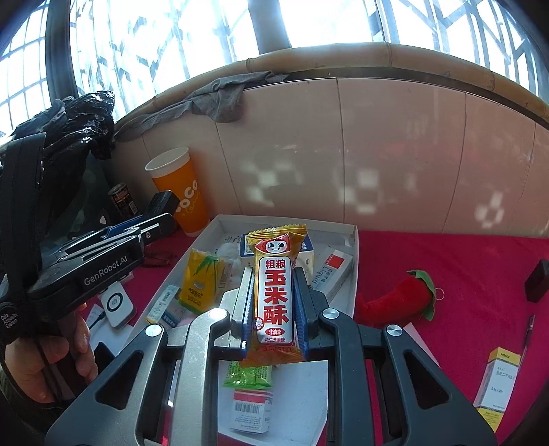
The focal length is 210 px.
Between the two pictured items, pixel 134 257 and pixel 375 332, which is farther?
pixel 134 257

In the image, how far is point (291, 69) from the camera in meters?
0.252

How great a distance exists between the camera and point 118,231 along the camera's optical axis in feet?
0.520

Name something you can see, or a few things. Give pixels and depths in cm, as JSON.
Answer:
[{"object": "glossy foil snack bar", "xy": [276, 295], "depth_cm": 9.4}, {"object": "smooth white cardboard tray", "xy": [355, 247], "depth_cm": 27.6}]

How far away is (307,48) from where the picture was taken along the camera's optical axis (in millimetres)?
226

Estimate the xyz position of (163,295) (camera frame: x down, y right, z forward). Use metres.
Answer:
(0.100, -0.153, 0.258)

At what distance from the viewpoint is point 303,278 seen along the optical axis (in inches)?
4.03

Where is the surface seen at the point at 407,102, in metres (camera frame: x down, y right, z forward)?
(-0.163, 0.182, 0.204)

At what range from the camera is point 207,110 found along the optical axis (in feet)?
0.939

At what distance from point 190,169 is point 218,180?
5.9 centimetres

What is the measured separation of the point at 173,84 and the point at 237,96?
0.370 metres

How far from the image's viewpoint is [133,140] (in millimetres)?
375

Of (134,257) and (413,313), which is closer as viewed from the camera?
(134,257)

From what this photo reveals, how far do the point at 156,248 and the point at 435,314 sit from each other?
507 millimetres

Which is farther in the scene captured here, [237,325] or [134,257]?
[134,257]

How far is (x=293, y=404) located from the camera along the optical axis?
0.160 metres

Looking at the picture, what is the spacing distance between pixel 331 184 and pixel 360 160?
0.062 m

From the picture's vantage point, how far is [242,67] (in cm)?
26.3
